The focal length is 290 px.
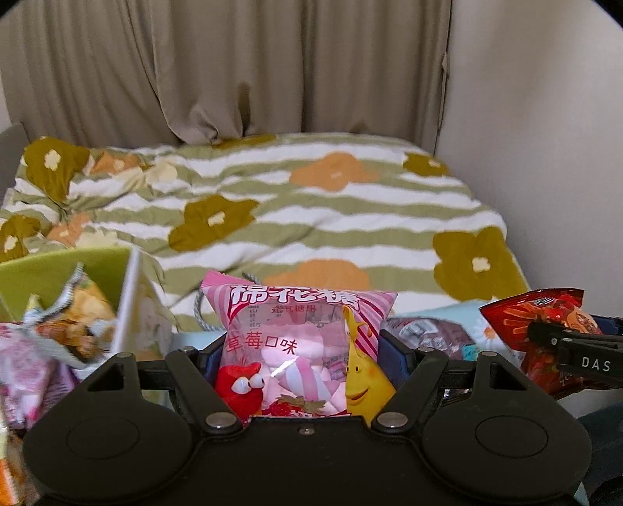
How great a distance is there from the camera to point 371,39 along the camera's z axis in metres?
0.881

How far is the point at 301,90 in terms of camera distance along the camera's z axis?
1.066 metres

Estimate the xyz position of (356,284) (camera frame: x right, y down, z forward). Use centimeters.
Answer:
(10.3, 3.0, 59.4)

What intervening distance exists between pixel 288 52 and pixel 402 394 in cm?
124.7

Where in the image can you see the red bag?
[544, 315]

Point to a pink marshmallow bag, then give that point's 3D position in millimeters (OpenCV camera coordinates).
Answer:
(296, 335), at (-4, 28, 121)

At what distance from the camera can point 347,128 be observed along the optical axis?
1.206m

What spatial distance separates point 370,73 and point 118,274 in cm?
121.4

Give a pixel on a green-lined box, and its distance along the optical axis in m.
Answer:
(58, 269), 0.223 m

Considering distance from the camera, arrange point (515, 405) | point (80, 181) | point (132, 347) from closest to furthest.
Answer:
point (515, 405) → point (132, 347) → point (80, 181)

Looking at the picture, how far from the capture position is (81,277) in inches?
8.22

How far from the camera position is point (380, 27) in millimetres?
843

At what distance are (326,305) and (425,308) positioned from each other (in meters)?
0.485

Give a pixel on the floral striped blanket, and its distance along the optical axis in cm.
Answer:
(311,218), 72.0 cm

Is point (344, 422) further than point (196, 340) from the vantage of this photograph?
No

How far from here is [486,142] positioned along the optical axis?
867 mm

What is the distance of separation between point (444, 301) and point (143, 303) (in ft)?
1.797

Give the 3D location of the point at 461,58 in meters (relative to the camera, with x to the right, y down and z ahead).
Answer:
(0.647, -0.886, 0.836)

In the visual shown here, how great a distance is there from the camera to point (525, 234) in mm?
756

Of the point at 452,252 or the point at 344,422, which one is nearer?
the point at 344,422

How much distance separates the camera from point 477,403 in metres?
0.060
